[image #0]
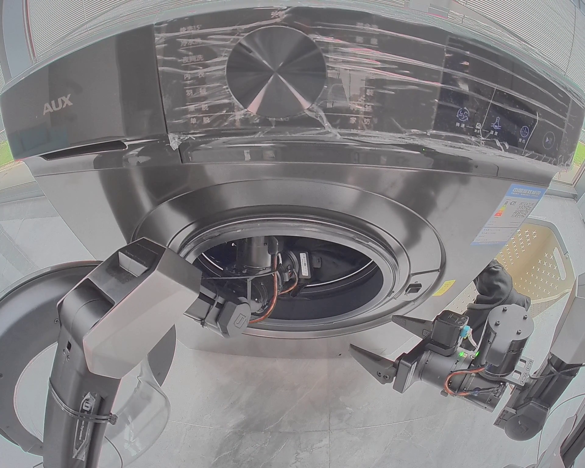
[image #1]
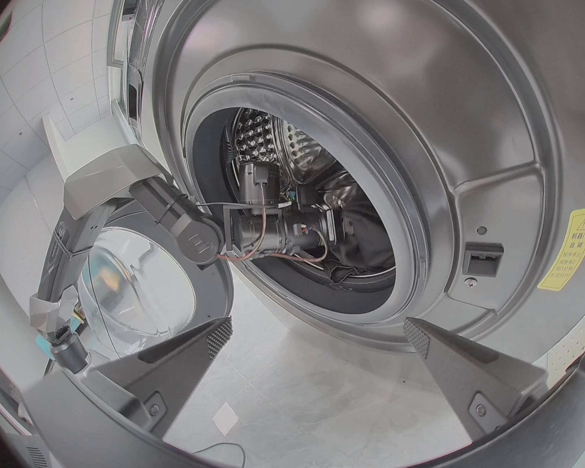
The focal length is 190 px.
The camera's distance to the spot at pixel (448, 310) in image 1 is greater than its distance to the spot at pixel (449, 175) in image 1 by 5.1 cm.
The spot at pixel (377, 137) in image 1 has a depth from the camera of 7.5 cm.
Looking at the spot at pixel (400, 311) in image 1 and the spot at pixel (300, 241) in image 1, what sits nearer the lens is the spot at pixel (400, 311) in image 1.
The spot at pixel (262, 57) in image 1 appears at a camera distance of 7.9 cm.
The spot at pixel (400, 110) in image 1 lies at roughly 6.1 cm from the camera.
